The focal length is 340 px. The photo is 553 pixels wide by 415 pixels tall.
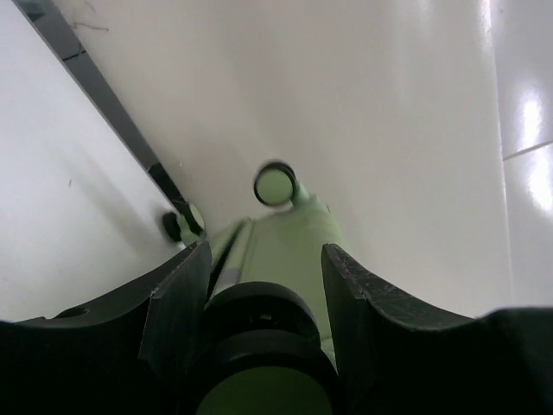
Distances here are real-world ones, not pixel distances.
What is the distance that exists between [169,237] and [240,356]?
47.2 cm

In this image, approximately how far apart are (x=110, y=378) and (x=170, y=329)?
3.2 cm

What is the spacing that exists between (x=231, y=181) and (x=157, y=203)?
135 millimetres

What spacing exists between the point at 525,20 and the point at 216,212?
1.970 feet

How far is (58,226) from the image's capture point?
0.340 m

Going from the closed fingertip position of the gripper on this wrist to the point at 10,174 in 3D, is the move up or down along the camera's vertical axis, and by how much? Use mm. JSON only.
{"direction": "up", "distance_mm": 52}

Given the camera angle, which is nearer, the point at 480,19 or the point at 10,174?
the point at 10,174

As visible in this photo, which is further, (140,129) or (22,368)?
(140,129)

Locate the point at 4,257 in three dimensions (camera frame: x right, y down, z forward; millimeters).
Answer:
(-227, 37, 277)

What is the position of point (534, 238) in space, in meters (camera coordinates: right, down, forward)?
(0.557, 0.056, 0.729)

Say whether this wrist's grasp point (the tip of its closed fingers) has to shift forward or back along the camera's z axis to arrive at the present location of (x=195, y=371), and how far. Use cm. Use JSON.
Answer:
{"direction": "back", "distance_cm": 5.2}

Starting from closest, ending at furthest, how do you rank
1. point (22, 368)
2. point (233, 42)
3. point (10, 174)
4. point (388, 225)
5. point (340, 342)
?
point (22, 368) → point (340, 342) → point (10, 174) → point (233, 42) → point (388, 225)

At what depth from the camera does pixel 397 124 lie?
1.874 ft

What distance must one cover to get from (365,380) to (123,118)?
0.582 m

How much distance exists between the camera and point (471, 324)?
0.041 m

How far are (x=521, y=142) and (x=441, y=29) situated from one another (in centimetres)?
28.2

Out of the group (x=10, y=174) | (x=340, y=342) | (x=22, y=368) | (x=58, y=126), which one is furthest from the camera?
(x=58, y=126)

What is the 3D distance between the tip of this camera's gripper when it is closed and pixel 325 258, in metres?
0.029

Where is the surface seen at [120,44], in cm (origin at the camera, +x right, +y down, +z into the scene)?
(-23.4, -24.7, 49.3)

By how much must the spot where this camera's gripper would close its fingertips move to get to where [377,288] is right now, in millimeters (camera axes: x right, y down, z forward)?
(33, 4, -58)

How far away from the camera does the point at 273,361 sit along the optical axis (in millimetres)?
91

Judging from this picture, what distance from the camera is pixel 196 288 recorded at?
4.91 inches

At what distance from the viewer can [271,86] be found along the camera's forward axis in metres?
0.531

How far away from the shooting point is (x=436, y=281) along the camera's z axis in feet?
2.507

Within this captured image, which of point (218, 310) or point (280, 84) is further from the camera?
point (280, 84)

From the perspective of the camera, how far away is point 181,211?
0.606 metres

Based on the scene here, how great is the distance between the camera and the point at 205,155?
58.6cm
